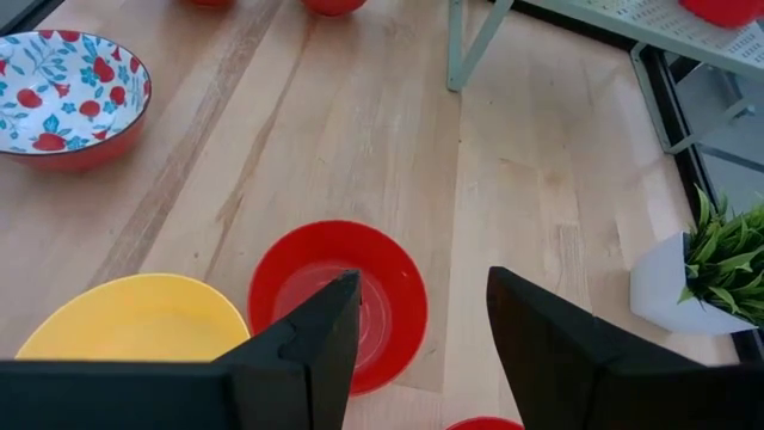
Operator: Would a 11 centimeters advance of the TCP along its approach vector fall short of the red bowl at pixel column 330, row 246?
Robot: yes
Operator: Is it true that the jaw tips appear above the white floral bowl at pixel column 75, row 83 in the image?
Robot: no
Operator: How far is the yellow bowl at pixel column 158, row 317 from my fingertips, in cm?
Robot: 21.6
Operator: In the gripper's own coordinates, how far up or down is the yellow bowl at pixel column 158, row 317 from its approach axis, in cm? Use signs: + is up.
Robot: -9.3
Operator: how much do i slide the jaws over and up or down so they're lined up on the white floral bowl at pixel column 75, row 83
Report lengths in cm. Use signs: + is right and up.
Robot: -26.1, +4.9
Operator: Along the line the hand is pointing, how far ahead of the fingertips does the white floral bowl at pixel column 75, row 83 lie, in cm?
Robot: 23.1
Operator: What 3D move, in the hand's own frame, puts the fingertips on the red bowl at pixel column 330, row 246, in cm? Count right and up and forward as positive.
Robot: -5.1, -6.8, +17.2
